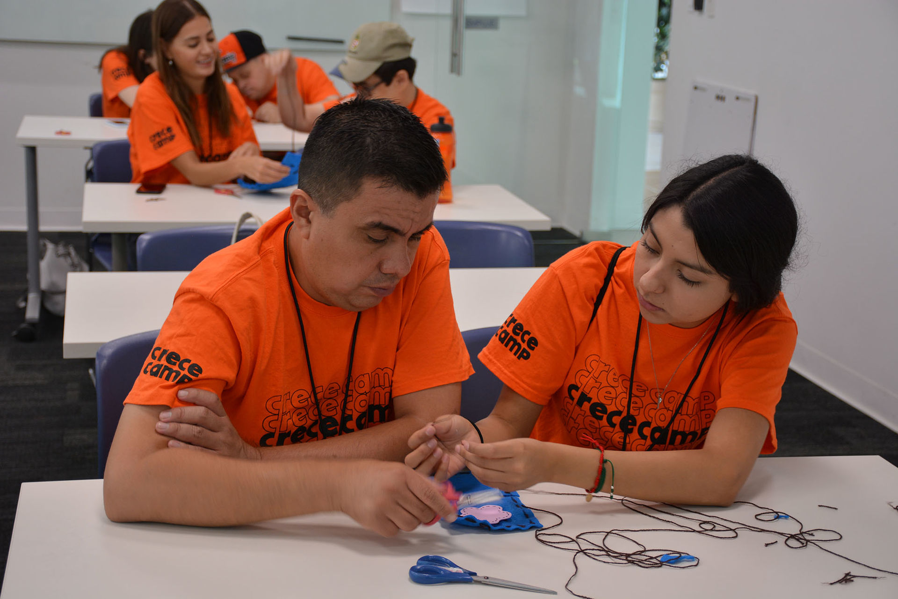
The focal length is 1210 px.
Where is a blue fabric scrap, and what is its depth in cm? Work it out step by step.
Pixel: (505, 503)
Endpoints: (449, 480), (541, 527)
Size in pixels = √((541 - 449)² + (527 - 480)²) = 103 px
True size ≈ 14.9 cm
Distance = focal length · true size / size in pixels = 1210 · 14.9 / 103 = 175.0 cm
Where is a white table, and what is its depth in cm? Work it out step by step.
Pixel: (155, 297)
Endpoints: (66, 308), (532, 283)
Size in pixels = √((532 - 66)² + (308 - 283)²) = 467 px
True size ≈ 96.2 cm
Distance = focal length · true size / size in pixels = 1210 · 96.2 / 467 = 249.3 cm
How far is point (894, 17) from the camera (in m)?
3.308
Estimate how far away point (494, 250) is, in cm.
289.8
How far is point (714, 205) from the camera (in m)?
1.759
